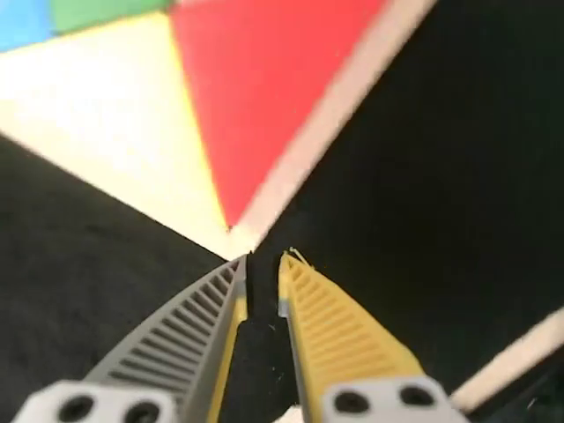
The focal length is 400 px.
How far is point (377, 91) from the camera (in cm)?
12.4
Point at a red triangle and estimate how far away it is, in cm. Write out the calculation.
Pixel: (265, 88)
Opposite edges: (171, 21), (308, 114)
Apparent size = sqrt((308 - 171)^2 + (114 - 21)^2) = 166 px
Actual size: about 4.9 cm
Distance from the camera = focal length * actual size / apparent size = 400 * 4.9 / 166 = 11.8 cm
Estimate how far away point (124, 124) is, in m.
0.130
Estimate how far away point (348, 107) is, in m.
0.126
